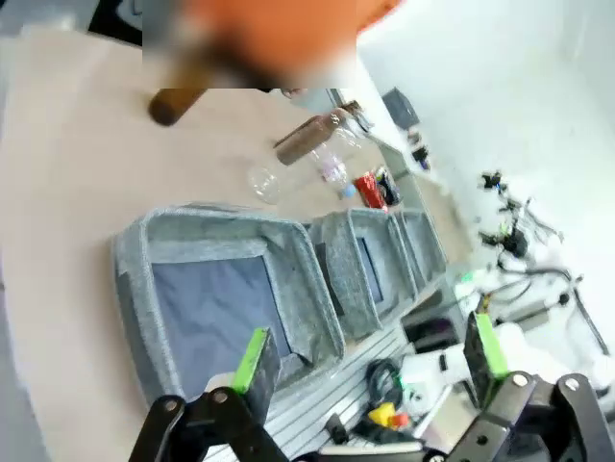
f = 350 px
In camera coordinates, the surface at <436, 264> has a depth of 108.7cm.
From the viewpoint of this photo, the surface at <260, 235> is 52.2cm away.
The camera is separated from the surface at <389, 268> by 81.1cm.
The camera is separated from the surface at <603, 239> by 235.0cm.
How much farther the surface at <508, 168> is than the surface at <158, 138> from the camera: 239.3cm.
